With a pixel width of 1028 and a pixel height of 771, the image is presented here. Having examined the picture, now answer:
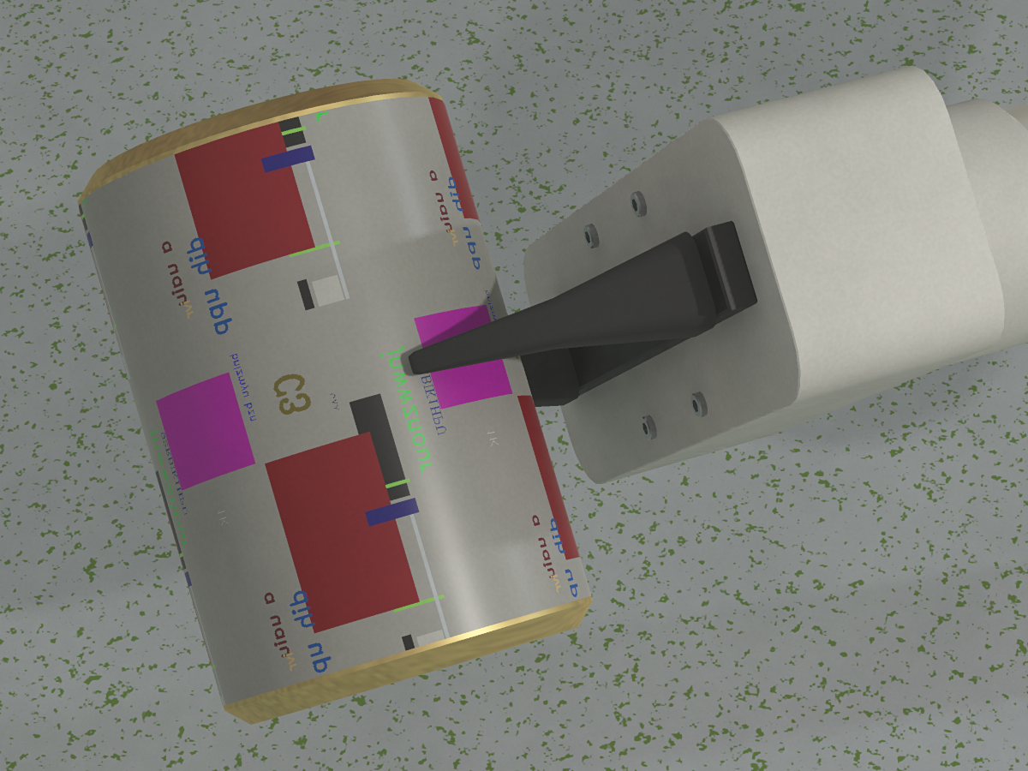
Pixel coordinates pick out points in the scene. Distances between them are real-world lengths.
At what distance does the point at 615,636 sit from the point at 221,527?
0.346m

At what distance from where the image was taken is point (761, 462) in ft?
3.312

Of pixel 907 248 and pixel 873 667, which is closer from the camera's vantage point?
pixel 907 248

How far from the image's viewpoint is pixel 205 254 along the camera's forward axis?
2.068 ft

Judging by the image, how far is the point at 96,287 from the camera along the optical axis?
1.076 metres

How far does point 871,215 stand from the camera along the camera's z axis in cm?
61.5

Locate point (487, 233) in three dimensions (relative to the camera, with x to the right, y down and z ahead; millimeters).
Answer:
(-8, -48, 1082)

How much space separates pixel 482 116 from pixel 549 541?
49.3 cm

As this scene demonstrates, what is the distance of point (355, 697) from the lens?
95.8 cm

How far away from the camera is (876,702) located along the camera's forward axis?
94.6 centimetres

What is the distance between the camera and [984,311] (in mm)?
620

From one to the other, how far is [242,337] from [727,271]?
9.0 centimetres

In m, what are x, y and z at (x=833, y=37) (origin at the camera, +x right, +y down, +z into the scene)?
(0.107, -0.116, 1.137)

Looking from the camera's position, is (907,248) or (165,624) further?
(165,624)

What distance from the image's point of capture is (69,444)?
1.030m

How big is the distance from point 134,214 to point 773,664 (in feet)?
1.205

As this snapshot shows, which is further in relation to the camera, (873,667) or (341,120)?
(873,667)

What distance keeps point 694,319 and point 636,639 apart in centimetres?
35.1

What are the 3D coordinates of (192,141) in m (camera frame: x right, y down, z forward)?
(-0.059, -0.045, 0.631)

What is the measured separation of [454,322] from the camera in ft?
2.092
